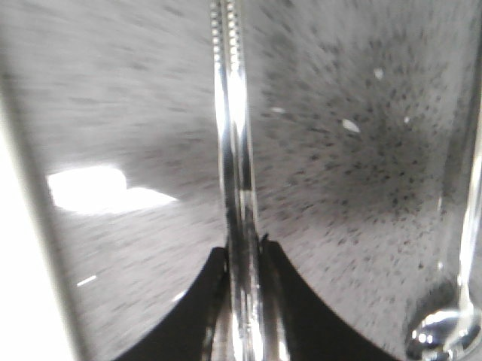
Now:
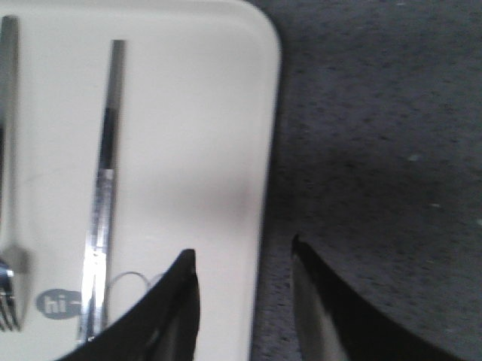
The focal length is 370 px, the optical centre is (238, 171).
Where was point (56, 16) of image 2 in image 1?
out of view
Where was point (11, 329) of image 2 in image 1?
out of view
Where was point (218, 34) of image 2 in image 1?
out of view
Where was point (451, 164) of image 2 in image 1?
[291, 44]
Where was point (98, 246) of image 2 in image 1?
out of view
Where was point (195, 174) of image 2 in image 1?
out of view
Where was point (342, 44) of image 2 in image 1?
out of view
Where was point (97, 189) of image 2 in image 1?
out of view
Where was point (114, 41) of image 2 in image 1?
out of view
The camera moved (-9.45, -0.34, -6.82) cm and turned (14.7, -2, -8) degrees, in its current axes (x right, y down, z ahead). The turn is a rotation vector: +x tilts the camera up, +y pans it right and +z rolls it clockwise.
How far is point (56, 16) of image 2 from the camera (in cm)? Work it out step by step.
Match in image 1: out of view, so can't triangulate
Depth by eye ≈ 21.9 cm
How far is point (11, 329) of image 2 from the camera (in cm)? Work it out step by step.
Match in image 1: out of view, so can't triangulate
Depth by eye ≈ 21.9 cm
